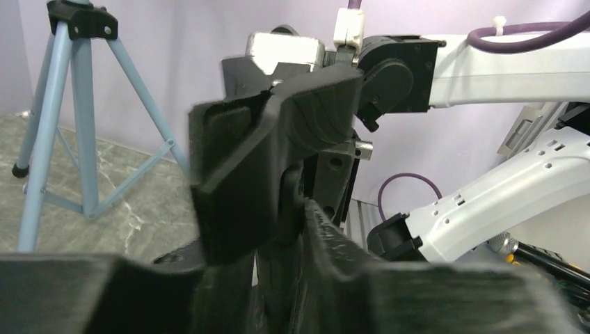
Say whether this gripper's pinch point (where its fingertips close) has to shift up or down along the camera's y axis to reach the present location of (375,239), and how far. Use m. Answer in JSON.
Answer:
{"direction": "down", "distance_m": 0.074}

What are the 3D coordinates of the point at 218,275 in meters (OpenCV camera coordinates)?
(-0.017, 0.024, 0.068)

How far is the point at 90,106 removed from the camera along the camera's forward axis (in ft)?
1.102

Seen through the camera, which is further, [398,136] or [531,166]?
[398,136]

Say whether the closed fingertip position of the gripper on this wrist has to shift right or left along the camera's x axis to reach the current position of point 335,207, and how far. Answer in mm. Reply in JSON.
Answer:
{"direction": "right", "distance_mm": 32}

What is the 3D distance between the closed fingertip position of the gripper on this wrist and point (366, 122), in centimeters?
14.0

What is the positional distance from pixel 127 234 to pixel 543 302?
19.39 inches

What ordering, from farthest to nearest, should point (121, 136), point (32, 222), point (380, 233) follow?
1. point (121, 136)
2. point (380, 233)
3. point (32, 222)

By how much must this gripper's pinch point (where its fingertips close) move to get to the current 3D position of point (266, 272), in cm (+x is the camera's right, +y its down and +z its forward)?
(-0.8, 3.5, 0.3)

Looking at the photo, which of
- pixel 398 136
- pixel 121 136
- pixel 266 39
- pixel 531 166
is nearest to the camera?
pixel 266 39

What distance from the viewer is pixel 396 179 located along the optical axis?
2.175 ft

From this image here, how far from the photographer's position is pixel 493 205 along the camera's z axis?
312mm

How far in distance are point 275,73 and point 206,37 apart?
0.477m

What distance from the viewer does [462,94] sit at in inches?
9.97

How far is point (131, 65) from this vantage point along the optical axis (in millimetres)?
341

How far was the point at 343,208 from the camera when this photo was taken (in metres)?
0.212

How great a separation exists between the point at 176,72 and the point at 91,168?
29.1 centimetres

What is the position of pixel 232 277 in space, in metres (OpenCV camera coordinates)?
(-0.017, 0.030, 0.082)

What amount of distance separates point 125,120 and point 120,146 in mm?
70

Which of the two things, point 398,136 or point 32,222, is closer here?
point 32,222

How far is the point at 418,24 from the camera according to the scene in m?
0.519

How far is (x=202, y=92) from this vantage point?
607 mm

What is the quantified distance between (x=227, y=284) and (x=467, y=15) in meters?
0.608

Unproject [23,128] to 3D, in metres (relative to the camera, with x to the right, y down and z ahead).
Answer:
(-0.529, -0.079, 0.580)

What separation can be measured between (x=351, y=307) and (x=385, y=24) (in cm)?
57.1

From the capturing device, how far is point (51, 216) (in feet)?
1.390

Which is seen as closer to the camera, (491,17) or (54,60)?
(54,60)
